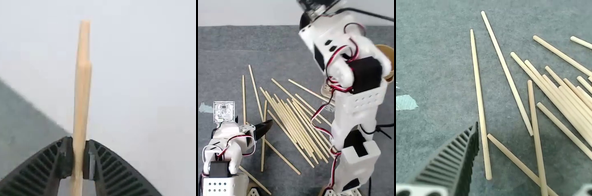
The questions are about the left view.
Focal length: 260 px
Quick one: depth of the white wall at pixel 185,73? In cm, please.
37.7 centimetres
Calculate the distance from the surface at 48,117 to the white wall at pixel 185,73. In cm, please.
28.8 centimetres
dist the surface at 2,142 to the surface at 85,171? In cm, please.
37.2 centimetres
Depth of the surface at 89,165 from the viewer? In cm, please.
11.6 centimetres
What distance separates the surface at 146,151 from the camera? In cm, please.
49.0 centimetres
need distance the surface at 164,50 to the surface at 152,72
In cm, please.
4.2 centimetres
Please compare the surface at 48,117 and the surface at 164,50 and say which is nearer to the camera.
the surface at 164,50
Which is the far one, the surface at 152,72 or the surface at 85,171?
the surface at 152,72
